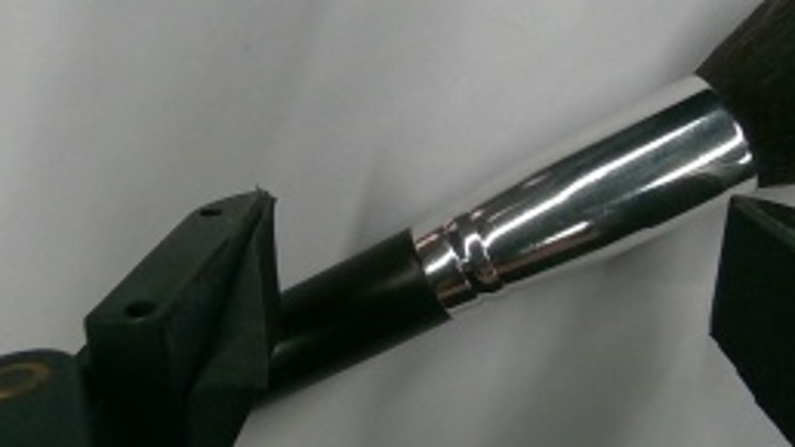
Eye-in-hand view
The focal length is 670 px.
What's the z-distance of the chrome ferrule seen at [660, 164] from the camera?
[a] 9.7 cm
[b] 20.9 cm
-> a
Would you mind estimating how wide the chrome ferrule seen at [660, 164] is?
[a] 2.6 cm
[b] 1.6 cm
-> b
Sanity check: how long is the chrome ferrule seen at [660, 164] really?
[a] 23.5 cm
[b] 5.1 cm
[c] 10.9 cm
[d] 2.3 cm
-> b
